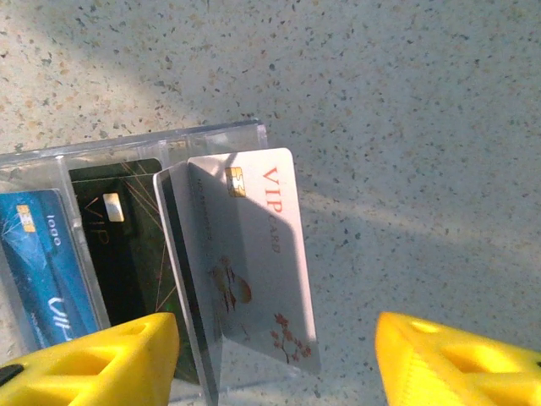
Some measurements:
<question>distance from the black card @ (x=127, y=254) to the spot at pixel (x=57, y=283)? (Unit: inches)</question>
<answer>1.2</answer>
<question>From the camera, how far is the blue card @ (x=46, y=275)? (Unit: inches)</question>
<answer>5.0</answer>
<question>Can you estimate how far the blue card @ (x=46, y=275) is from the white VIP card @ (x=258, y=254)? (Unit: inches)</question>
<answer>3.2</answer>
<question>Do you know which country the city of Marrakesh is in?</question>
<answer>Morocco</answer>
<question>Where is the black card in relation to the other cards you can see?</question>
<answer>The black card is between the blue card and the white card in the clear holder.</answer>
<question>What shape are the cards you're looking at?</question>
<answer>Rectangular with rounded corners</answer>
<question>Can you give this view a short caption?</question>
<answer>Plastic cards in a clear holder on a speckled surface, seen between two yellow gripper fingers.</answer>
